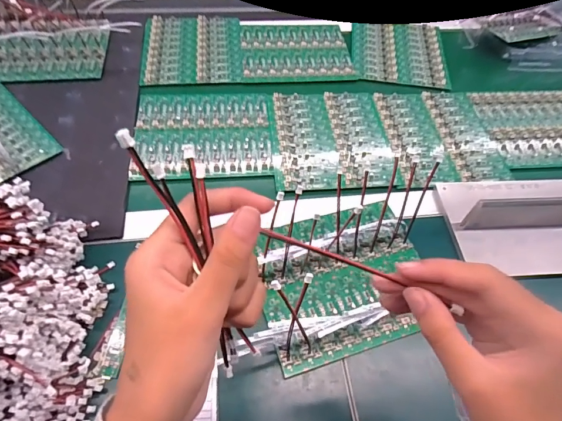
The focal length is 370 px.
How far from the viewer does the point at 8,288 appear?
314 mm

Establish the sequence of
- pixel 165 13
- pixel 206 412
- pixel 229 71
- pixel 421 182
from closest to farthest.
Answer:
pixel 206 412 → pixel 421 182 → pixel 229 71 → pixel 165 13

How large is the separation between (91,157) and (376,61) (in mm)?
492

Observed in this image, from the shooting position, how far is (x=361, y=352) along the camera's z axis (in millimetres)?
383

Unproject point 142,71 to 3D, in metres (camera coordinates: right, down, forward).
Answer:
(-0.229, -0.230, 0.618)

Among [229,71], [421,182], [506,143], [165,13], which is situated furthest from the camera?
[165,13]

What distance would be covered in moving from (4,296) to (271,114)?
40.8 cm

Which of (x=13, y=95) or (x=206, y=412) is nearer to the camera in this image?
(x=206, y=412)

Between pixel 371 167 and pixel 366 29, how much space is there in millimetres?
349

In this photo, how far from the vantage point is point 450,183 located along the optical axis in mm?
505

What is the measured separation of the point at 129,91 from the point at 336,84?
335 mm

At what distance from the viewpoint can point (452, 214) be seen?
1.566ft

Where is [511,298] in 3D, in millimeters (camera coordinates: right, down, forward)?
(113, 44, 185)

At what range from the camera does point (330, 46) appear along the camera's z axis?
68.3cm

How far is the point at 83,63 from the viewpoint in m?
0.616

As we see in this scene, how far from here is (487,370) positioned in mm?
185

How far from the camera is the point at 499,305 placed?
0.188m

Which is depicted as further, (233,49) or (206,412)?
(233,49)

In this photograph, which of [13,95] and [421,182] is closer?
[421,182]

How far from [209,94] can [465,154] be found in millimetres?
403

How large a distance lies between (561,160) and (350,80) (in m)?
0.339

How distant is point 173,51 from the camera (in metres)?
0.654

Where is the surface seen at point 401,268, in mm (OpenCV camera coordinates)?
(64, 31, 200)
